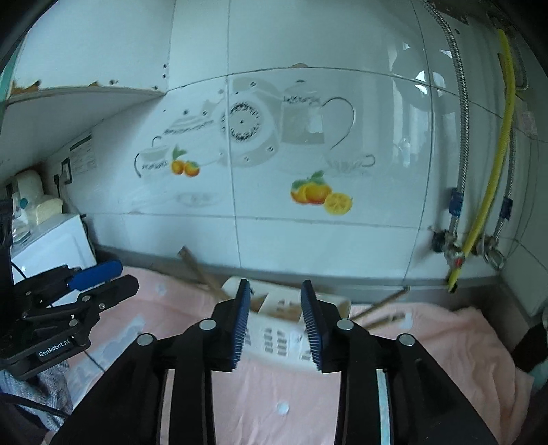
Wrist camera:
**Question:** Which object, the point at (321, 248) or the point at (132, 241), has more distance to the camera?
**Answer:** the point at (132, 241)

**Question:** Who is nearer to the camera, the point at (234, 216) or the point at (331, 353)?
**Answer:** the point at (331, 353)

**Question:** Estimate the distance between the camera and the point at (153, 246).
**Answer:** ~45.0cm

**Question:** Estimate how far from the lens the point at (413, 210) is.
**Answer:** ~29.6cm

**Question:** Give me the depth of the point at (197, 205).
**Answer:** ~37.6cm

